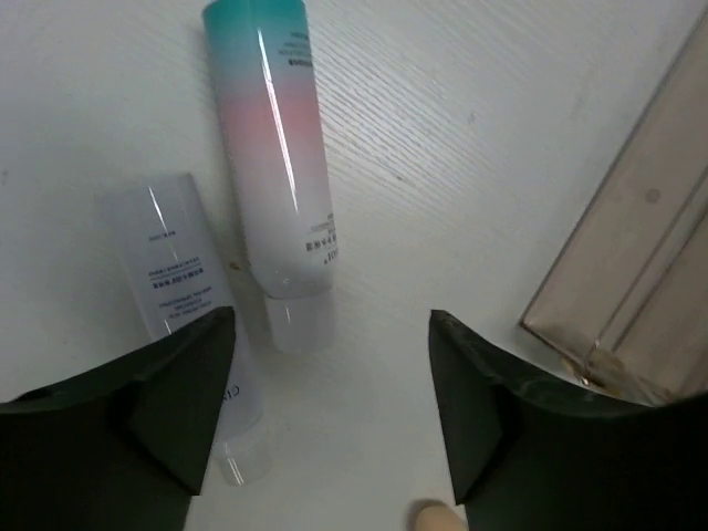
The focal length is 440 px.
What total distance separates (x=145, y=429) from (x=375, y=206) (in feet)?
0.581

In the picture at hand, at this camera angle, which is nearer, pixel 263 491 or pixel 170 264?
pixel 170 264

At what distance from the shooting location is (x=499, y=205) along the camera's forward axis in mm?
253

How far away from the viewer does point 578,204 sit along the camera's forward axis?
0.263 metres

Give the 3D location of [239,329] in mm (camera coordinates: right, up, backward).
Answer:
(-55, -31, -224)

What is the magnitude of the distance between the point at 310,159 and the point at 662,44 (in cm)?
22.0

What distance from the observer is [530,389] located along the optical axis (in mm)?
79

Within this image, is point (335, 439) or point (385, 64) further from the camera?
point (335, 439)

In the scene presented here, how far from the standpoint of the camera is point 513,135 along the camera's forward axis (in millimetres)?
244

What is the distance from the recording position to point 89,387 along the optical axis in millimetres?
79

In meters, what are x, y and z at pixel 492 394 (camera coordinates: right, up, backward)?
(0.028, -0.024, -0.083)

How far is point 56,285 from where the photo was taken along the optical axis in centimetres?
22.0

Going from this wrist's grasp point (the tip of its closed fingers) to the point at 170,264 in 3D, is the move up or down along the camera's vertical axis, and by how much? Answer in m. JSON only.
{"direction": "up", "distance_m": 0.019}

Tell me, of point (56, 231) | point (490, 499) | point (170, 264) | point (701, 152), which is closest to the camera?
point (490, 499)

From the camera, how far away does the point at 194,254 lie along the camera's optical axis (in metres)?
0.194

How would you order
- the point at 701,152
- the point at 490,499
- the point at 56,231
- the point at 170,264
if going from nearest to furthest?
the point at 490,499 < the point at 170,264 < the point at 56,231 < the point at 701,152

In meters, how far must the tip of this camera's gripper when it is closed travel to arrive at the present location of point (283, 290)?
0.061

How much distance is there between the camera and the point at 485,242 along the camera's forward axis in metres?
0.258

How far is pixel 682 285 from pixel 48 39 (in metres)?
0.391

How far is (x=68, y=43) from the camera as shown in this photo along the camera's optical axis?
19.5 centimetres

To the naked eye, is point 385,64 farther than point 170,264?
Yes

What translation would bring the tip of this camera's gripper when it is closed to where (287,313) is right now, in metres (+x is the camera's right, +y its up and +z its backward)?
(-0.023, -0.005, -0.063)

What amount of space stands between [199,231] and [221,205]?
0.032 meters

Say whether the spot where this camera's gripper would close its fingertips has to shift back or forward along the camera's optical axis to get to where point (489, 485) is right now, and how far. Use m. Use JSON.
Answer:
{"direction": "back", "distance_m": 0.062}

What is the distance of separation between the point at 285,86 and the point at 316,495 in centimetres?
24.5

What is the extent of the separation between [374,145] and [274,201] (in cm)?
7.2

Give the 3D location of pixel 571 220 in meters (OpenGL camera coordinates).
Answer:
(0.138, 0.030, -0.265)
